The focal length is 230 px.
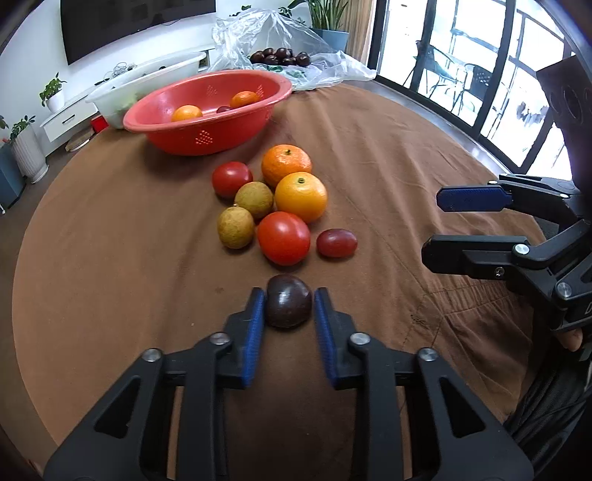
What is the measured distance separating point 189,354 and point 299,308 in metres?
0.062

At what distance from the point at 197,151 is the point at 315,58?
32.8 cm

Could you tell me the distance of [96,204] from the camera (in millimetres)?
177

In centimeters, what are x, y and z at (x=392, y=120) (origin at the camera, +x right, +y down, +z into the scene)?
(16.4, -18.4, 30.1)

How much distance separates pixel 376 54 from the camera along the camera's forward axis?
181.4 centimetres

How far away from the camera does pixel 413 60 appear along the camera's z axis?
1634 millimetres

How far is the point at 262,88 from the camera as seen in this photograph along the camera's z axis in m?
0.257

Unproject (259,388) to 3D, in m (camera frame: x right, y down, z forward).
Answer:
(-0.016, 0.080, 0.101)

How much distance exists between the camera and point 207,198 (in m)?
0.179

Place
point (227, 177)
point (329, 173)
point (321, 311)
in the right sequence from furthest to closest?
point (329, 173) > point (227, 177) > point (321, 311)

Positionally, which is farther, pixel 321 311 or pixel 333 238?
pixel 333 238

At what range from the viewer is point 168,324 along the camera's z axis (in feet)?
0.388

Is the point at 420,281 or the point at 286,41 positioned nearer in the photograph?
the point at 420,281

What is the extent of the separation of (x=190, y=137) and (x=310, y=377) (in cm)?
20.7

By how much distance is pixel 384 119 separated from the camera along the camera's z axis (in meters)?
0.300

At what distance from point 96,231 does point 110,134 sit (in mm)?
246

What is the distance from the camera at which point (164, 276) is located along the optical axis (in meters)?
0.137

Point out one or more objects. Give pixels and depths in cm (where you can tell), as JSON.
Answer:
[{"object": "dark purple plum", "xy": [289, 306], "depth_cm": 11.2}, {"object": "red basin", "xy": [207, 107], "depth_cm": 27.9}, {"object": "red grape", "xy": [337, 242], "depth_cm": 14.3}, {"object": "clear plastic bag", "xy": [274, 41]}, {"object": "white basin", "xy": [148, 81], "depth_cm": 21.6}]
